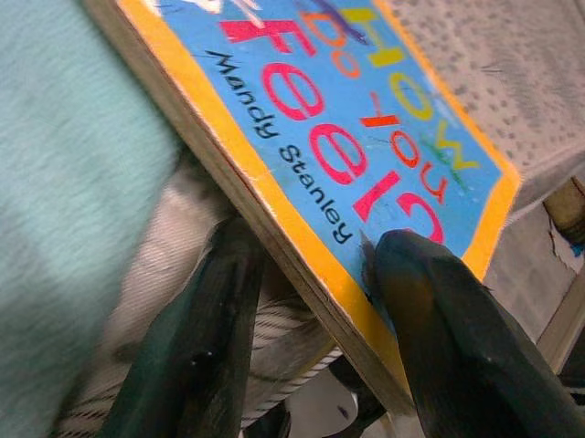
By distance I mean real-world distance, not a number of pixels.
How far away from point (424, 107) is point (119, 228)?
0.14m

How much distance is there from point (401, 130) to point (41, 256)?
0.13 m

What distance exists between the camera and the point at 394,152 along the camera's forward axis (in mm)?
140

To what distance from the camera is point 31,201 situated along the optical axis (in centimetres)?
7.7

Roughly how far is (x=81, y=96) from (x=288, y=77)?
6.0 cm

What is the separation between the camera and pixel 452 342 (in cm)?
6.4

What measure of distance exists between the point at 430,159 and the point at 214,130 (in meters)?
0.10

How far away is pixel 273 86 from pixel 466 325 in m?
0.09

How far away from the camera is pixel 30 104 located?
0.08 meters

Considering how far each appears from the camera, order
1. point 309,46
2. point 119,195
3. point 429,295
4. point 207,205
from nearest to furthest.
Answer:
point 429,295 → point 119,195 → point 207,205 → point 309,46

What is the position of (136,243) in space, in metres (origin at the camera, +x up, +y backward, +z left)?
(-0.006, -0.094, 0.040)

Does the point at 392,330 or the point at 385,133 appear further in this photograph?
the point at 385,133

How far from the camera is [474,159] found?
7.11 inches

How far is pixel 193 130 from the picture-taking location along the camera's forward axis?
9.3 cm

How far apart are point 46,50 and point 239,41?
1.98 inches

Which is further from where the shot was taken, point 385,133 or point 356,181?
point 385,133

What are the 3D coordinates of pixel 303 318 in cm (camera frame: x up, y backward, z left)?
(-3.2, -11.8, -0.2)

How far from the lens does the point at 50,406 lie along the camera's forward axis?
0.07 m

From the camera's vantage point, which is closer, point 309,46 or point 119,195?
point 119,195

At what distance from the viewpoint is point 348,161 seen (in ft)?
0.40

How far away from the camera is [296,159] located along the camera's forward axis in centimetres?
10.6

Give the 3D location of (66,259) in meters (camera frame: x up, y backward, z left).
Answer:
(-0.009, -0.078, 0.048)

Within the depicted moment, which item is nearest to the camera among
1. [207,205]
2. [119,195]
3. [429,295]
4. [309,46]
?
[429,295]
